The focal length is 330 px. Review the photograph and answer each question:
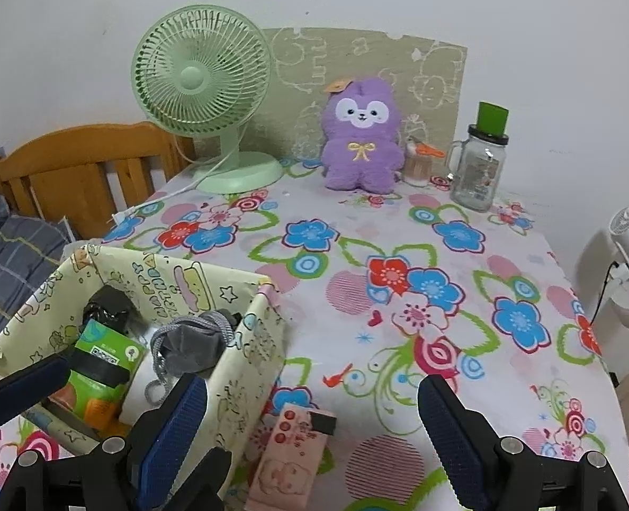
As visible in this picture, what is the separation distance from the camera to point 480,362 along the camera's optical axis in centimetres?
26.8

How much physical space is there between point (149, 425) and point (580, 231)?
0.90 metres

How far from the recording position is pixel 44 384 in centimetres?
10.5

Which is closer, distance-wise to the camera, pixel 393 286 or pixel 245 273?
pixel 245 273

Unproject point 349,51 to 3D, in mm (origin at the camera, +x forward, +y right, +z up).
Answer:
(528, 66, 390)

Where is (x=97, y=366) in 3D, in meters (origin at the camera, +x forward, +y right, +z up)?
(0.182, -0.153, -0.073)

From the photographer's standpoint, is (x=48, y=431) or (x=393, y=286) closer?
(x=48, y=431)

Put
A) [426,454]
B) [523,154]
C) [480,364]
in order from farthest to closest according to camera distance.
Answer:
[523,154]
[480,364]
[426,454]

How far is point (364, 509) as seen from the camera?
0.17 m

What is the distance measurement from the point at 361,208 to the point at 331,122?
0.550 ft

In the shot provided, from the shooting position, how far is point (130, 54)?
1.814ft

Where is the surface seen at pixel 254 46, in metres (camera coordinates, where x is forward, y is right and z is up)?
(0.379, -0.080, 0.292)

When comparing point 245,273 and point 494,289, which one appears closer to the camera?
point 245,273

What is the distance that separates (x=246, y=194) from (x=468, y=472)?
521mm

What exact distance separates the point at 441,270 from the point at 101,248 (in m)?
0.37

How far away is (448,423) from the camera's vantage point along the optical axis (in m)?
0.08

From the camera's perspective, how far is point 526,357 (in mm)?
270

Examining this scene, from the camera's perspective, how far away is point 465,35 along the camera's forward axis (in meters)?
0.46

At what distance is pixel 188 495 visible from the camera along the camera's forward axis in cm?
7.3

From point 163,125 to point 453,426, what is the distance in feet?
1.74

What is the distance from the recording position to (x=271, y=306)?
211 mm

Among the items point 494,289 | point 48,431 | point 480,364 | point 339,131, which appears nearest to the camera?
point 48,431

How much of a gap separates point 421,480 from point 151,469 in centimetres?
20.3
